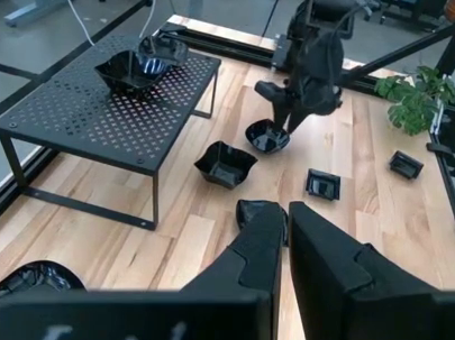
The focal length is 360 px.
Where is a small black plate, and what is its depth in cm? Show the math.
Position in the image: (321, 182)
Edges: (307, 180), (339, 189)
Apparent span = sqrt((339 - 307)**2 + (189 - 180)**2) = 33 px
True span ~ 6.1 cm
Distance = focal length * true span / apparent span = 360 * 6.1 / 33 = 66.5 cm
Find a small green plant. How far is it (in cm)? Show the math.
Position in the image: (419, 97)
Edges: (388, 111), (454, 84)
Apparent span = sqrt((454 - 388)**2 + (111 - 84)**2) = 71 px
True span ~ 16.6 cm
Distance = focal length * true span / apparent span = 360 * 16.6 / 71 = 84.2 cm
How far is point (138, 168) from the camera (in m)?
0.45
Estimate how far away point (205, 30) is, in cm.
102.7
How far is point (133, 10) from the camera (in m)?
2.92
